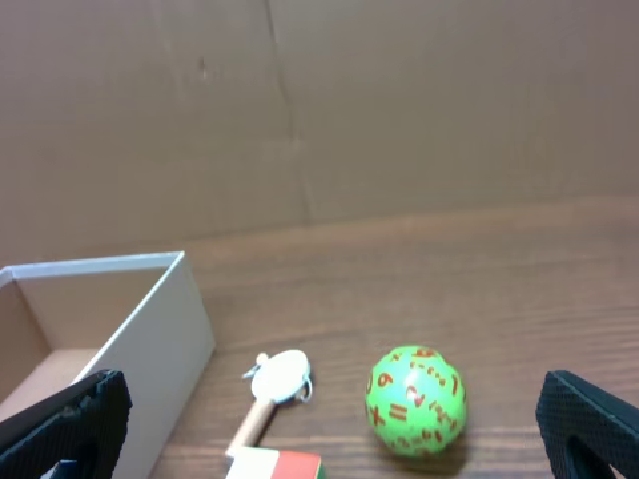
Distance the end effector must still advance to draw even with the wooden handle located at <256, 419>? 6.2 inches
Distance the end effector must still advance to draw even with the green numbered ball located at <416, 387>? 4.9 inches
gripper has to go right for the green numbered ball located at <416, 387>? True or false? True
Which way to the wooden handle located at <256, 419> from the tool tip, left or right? Left
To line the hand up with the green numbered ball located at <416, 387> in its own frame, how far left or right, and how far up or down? 2.0 inches right; 4.6 inches down
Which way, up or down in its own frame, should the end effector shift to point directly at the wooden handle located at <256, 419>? Down
